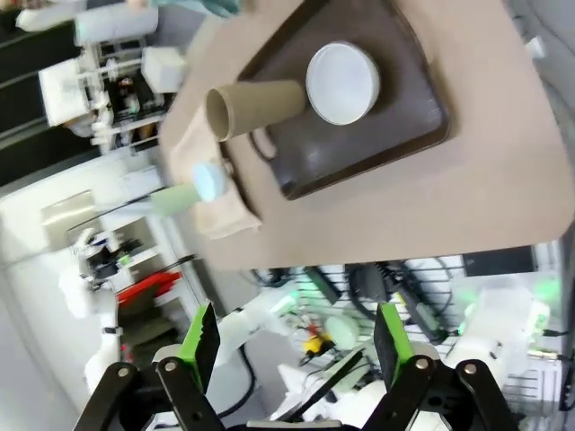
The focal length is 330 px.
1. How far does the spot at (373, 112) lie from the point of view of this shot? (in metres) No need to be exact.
0.46 m
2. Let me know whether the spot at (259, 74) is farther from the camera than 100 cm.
no
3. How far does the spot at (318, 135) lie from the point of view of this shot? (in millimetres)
561 mm
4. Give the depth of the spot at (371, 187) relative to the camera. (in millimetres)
522 mm
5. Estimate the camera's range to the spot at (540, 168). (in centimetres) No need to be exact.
30 cm
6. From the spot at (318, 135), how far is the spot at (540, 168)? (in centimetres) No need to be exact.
37 cm
